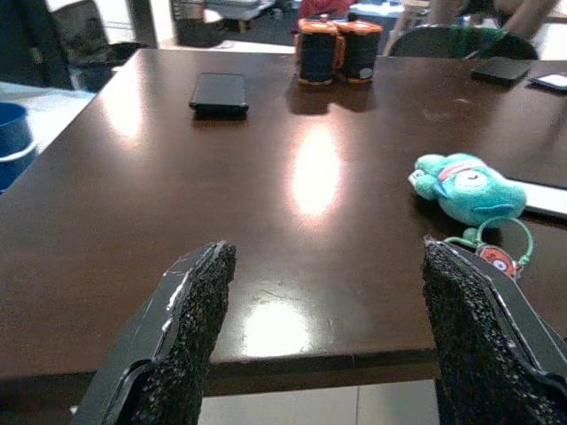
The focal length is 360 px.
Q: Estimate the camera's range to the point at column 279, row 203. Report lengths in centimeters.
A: 31.0
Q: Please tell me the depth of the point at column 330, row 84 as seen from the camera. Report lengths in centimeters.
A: 57.6
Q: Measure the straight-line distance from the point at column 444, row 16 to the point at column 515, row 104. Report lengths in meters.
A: 0.814
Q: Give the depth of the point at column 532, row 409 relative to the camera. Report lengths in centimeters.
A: 6.0
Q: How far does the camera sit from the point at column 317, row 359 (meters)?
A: 0.197
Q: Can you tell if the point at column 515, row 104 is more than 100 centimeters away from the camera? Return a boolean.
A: False
